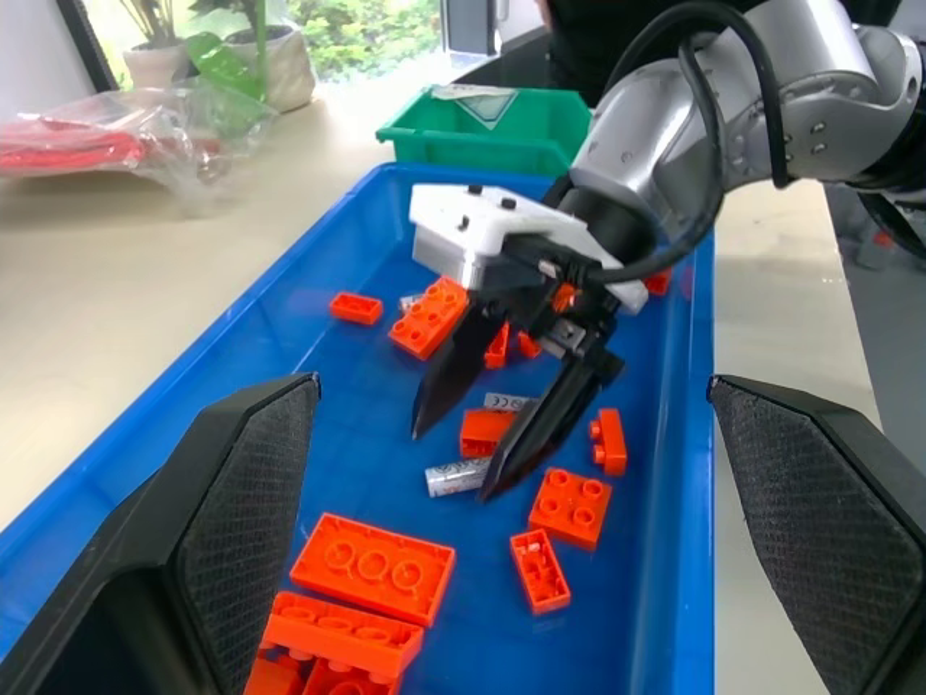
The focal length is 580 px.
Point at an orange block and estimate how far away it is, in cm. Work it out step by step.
Position in the image: (374, 568)
Opposite edges: (360, 604), (384, 531)
Apparent span = √((384 − 360)² + (604 − 531)²) = 77 px
Actual span ≈ 2.9 cm
Distance = focal length × actual span ÷ apparent span = 580 × 2.9 ÷ 77 = 21.8 cm
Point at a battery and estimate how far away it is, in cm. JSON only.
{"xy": [460, 477], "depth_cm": 25.6}
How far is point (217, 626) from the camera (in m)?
0.063
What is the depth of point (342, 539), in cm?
22.9
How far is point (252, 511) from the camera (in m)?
0.072
